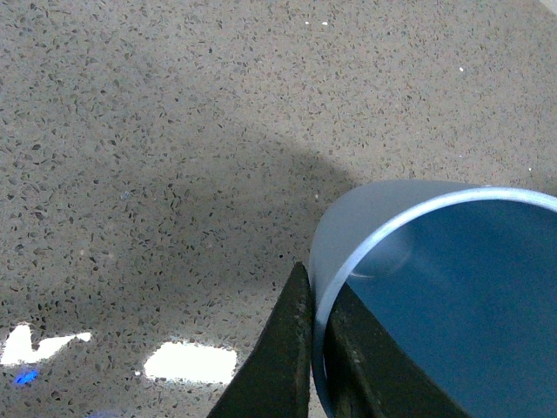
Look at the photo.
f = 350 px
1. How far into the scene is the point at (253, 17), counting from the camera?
193 mm
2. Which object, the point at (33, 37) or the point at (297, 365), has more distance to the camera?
the point at (33, 37)
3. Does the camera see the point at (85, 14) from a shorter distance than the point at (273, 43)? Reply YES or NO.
YES
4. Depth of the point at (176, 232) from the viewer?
166 mm
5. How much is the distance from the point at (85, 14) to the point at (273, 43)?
94 mm
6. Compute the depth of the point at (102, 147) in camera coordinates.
156 mm
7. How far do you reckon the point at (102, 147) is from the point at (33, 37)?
53 mm
